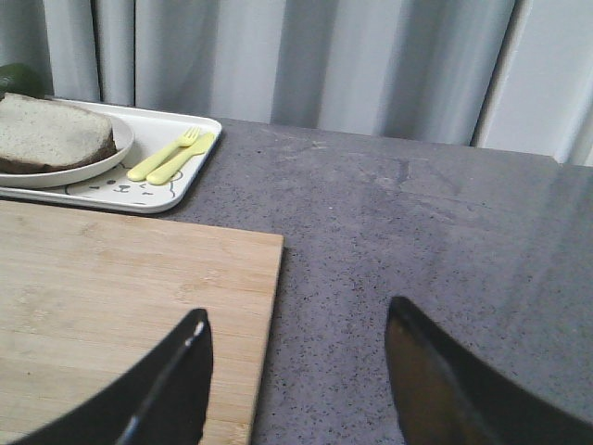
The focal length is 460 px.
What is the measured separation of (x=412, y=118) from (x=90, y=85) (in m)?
0.525

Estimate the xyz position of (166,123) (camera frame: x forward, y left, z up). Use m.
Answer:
(0.679, 0.189, 0.131)

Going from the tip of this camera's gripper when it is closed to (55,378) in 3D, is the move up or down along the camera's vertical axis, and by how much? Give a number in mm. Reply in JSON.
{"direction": "down", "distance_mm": 69}

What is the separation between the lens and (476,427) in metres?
0.062

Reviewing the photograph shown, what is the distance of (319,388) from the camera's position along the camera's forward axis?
1.019 feet

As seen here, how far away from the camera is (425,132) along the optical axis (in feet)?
2.483

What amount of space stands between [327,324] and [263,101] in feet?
1.597

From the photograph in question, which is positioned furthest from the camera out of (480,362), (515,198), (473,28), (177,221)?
(473,28)

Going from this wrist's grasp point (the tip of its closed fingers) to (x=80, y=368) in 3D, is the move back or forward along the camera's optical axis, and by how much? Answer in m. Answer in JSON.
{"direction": "forward", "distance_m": 0.171}

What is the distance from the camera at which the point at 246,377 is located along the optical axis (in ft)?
0.962

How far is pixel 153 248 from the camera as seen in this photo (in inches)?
15.61

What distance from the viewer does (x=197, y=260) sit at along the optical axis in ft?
1.273

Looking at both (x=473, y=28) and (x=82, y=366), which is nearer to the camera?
(x=82, y=366)

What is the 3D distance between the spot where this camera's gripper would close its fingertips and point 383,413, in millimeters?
216

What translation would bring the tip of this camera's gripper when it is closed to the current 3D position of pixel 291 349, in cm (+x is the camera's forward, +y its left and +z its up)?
(22.0, 0.5, -7.0)

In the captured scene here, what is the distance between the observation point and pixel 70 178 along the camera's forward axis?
481 millimetres

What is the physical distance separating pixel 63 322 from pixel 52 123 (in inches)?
11.01

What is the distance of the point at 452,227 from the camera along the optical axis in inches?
20.19

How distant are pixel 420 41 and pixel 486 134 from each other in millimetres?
181

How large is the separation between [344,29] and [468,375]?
688mm

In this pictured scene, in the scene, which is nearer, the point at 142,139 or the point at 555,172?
the point at 142,139

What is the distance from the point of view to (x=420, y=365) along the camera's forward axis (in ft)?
0.287

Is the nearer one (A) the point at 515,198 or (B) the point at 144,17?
(A) the point at 515,198

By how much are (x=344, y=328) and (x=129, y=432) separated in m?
0.309

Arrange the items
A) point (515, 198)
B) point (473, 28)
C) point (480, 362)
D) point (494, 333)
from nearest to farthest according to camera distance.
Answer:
point (480, 362)
point (494, 333)
point (515, 198)
point (473, 28)

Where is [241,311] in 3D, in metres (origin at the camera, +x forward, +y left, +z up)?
(0.342, 0.039, -0.075)

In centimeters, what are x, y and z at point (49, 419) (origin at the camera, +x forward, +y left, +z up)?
(25.7, 13.7, -11.6)
